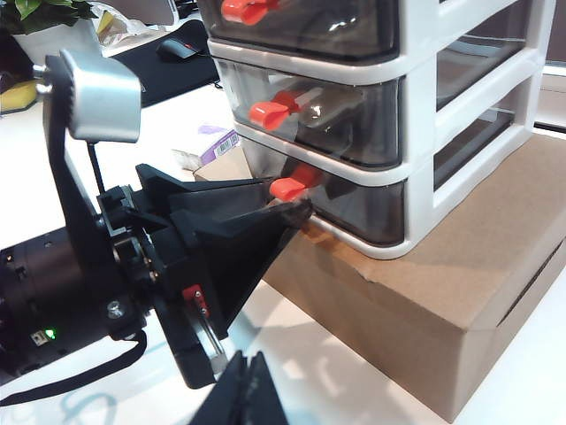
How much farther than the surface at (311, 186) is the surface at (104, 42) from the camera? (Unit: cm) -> 95.0 cm
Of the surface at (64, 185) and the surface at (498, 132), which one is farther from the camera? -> the surface at (498, 132)
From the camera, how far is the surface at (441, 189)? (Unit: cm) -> 22.9 cm
